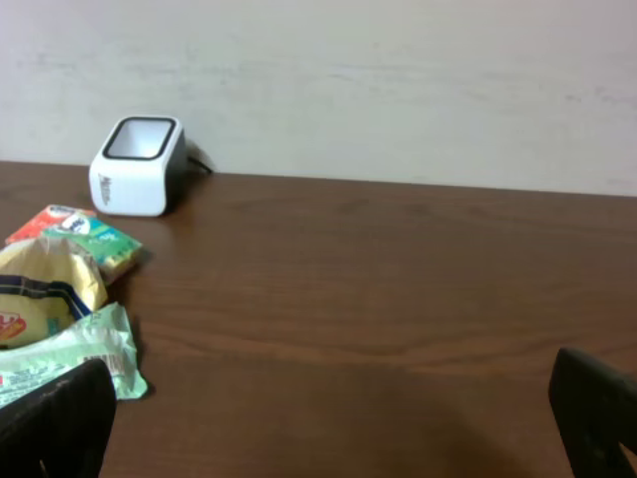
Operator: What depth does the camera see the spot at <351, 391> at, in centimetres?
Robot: About 30 cm.
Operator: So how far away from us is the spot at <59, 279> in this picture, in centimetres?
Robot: 32 cm.
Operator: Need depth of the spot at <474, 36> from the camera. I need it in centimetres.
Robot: 52 cm from the camera.
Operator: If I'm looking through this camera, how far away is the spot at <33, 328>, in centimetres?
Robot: The camera is 30 cm from the spot at <33, 328>.
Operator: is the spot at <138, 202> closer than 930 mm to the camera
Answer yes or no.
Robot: Yes
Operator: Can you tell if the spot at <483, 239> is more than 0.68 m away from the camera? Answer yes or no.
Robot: No
